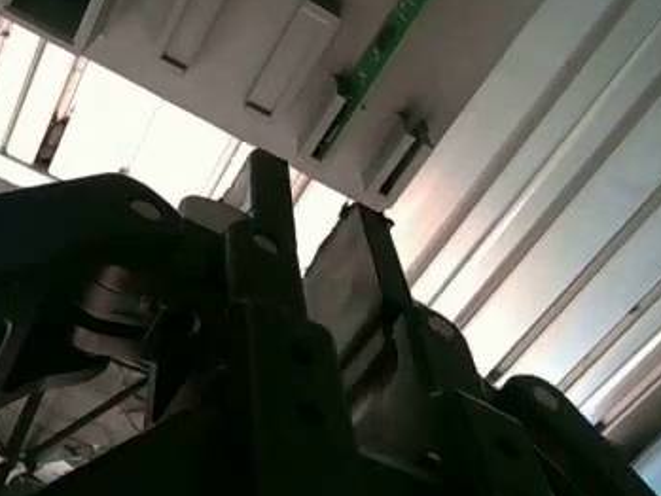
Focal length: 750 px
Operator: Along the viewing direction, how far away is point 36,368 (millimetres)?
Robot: 101
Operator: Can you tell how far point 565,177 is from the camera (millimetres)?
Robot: 383
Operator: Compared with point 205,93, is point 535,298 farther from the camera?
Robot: Yes.
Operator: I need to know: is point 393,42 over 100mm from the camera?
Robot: Yes.
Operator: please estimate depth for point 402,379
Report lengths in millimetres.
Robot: 116
